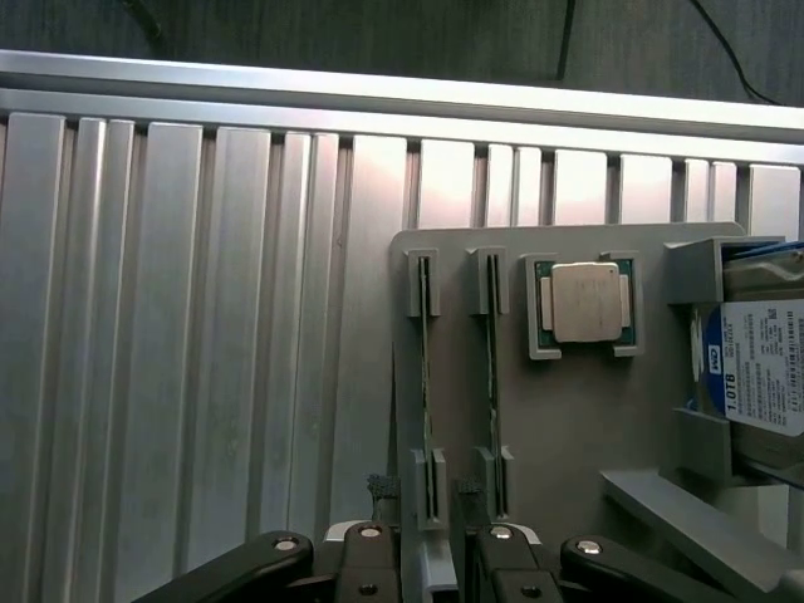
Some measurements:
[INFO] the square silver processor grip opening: 4.3 cm
